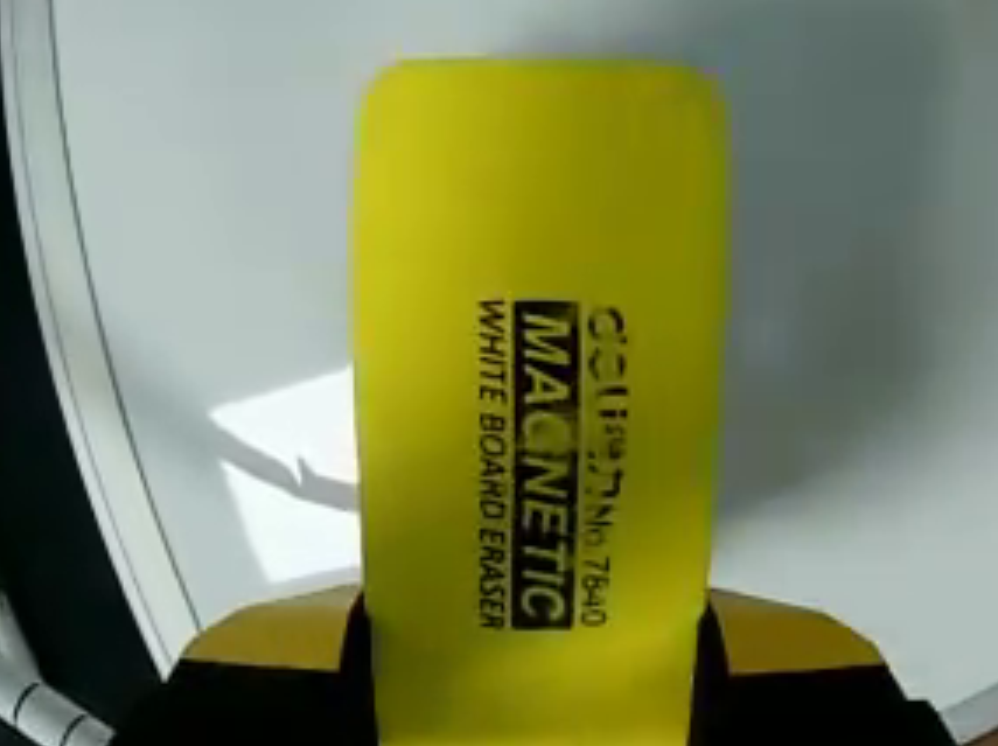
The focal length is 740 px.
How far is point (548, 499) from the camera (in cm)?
8.5
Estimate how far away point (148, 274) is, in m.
0.15
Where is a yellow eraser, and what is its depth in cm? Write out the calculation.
Position in the image: (541, 201)
Opposite edges: (358, 427), (716, 427)
Apparent size = 716 − 358 = 358 px
Actual size ≈ 4.3 cm
Depth = focal length × actual size / apparent size = 740 × 4.3 / 358 = 8.9 cm
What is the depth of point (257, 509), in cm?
14.7
